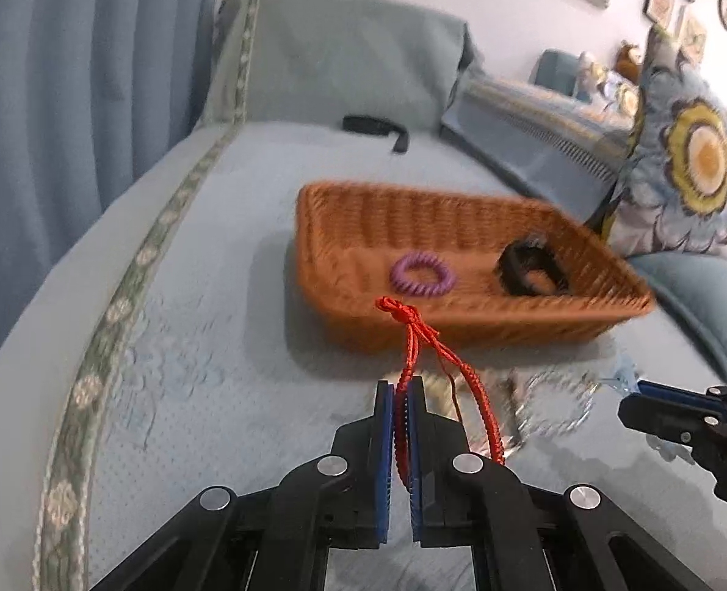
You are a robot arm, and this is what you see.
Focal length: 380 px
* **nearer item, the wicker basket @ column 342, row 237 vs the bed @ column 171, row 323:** The bed
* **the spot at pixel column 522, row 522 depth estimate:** 6cm
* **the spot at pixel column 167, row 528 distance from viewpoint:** 6cm
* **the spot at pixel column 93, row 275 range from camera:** 31cm
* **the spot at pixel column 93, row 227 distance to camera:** 40cm
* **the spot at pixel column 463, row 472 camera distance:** 7cm
